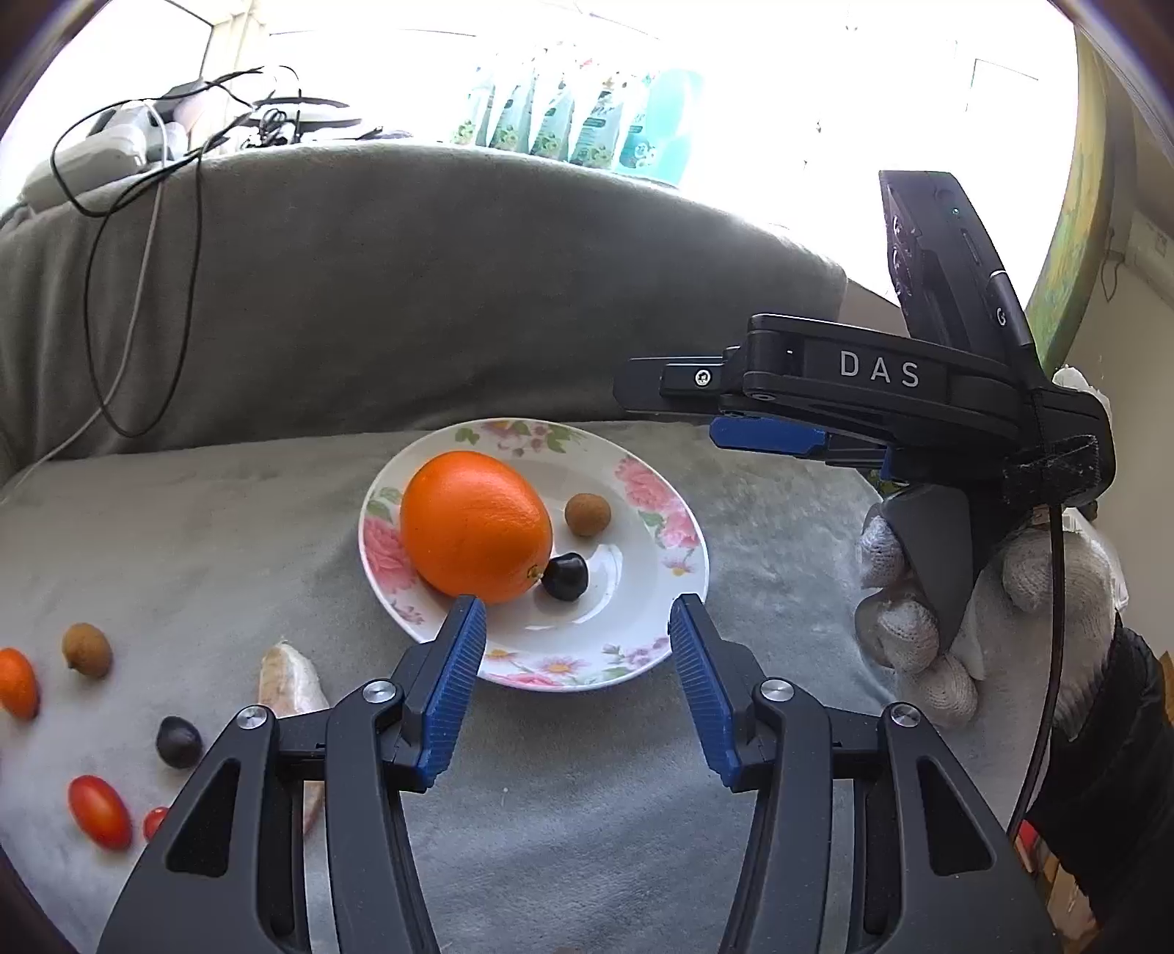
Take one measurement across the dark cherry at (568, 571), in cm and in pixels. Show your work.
True span ≈ 2.5 cm
Edges: (556, 598), (577, 553)
Apparent span = √((577 − 556)² + (598 − 553)²) = 50 px
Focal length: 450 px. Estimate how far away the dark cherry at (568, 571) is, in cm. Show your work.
Distance from the camera = focal length × true span ÷ apparent span = 450 × 2.5 ÷ 50 = 22.5 cm
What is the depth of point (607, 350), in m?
0.352
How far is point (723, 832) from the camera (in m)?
0.145
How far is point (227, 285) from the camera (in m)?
0.196
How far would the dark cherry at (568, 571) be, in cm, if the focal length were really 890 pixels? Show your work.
Distance from the camera = focal length × true span ÷ apparent span = 890 × 2.5 ÷ 50 = 44.5 cm
